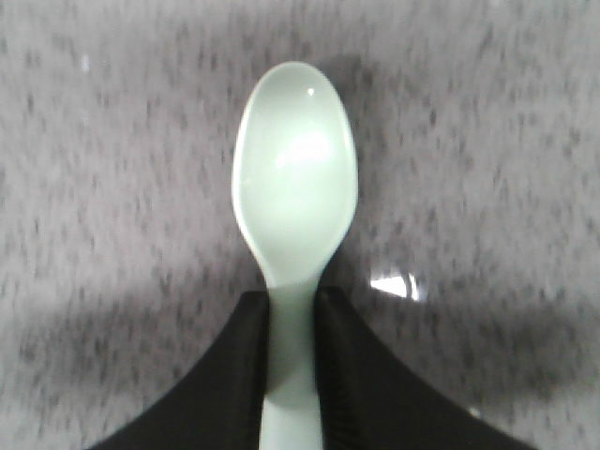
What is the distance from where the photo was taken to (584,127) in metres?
0.143

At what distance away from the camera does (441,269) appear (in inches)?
5.62

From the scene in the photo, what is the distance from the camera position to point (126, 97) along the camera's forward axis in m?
0.144

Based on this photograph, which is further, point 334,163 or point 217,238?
point 217,238

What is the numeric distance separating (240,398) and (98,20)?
12.4cm

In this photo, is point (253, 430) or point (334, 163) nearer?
point (253, 430)

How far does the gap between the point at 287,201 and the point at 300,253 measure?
0.046ft

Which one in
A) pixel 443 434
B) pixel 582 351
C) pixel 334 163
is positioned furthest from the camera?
pixel 582 351

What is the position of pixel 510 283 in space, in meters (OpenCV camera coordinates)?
(0.067, 0.023, 0.142)

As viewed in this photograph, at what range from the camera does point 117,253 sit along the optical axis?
14.4 cm

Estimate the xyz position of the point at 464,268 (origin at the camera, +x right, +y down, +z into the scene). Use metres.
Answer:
(0.053, 0.019, 0.143)

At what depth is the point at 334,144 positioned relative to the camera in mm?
119

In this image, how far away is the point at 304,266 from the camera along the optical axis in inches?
4.79

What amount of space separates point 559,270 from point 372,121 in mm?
72

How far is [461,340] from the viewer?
0.467ft

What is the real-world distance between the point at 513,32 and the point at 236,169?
3.75 inches

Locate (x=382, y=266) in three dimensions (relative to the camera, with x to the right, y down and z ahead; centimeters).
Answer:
(2.9, 1.9, 14.3)

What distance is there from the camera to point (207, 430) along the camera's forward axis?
0.063m

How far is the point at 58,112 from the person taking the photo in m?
0.145

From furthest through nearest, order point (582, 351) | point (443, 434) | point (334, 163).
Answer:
point (582, 351) → point (334, 163) → point (443, 434)

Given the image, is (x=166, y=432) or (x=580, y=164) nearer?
(x=166, y=432)

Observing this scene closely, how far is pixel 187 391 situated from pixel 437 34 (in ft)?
0.406

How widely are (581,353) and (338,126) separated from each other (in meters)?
0.102
